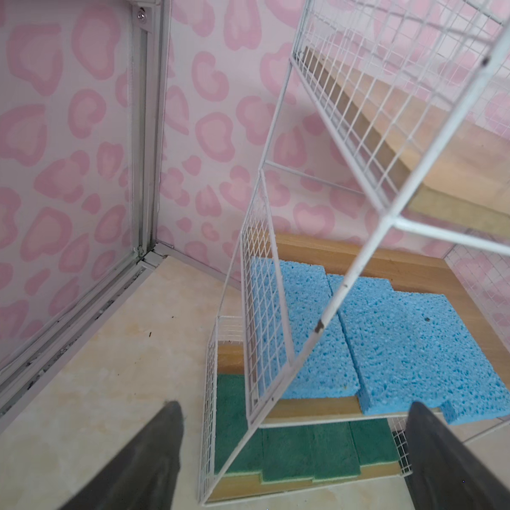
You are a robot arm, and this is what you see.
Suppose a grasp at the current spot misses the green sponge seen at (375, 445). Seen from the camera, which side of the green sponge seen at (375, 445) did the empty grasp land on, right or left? left
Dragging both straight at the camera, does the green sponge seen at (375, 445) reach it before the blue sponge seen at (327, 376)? no
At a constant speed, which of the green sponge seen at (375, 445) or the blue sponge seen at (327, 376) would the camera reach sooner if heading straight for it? the blue sponge
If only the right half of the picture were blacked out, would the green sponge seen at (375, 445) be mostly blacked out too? yes
